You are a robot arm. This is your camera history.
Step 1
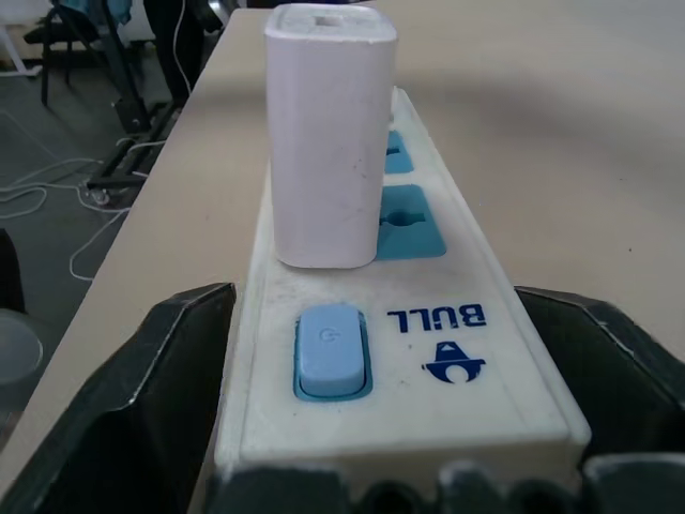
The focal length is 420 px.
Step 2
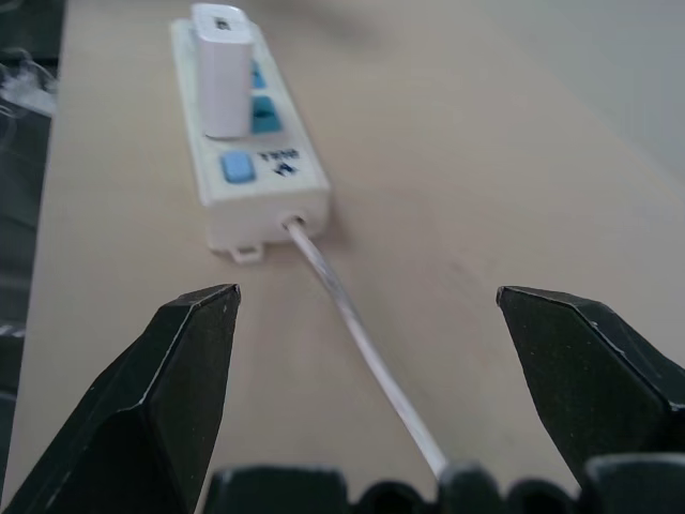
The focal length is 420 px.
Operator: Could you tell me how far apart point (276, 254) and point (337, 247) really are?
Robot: 34 millimetres
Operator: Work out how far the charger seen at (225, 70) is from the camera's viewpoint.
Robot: The charger seen at (225, 70) sits about 191 millimetres away.
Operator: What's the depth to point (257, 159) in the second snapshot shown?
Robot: I'd estimate 210 millimetres.
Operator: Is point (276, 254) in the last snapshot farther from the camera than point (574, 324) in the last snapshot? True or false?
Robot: True
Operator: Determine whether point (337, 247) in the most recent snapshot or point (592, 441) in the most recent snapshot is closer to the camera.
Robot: That would be point (592, 441) in the most recent snapshot.
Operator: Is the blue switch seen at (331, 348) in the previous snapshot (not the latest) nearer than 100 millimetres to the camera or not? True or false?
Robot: True
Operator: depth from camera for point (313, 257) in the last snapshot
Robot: 207 millimetres or so.
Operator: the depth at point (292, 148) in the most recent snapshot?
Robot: Its depth is about 221 millimetres.
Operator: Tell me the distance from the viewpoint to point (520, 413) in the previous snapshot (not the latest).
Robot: It's roughly 64 millimetres from the lens.
